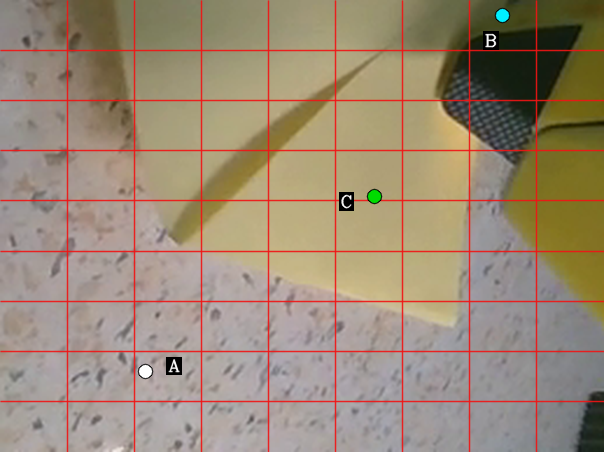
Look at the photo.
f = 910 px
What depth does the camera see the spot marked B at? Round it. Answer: 17 cm.
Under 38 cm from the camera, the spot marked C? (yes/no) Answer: yes
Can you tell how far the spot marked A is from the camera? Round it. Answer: Estimated at 14 cm.
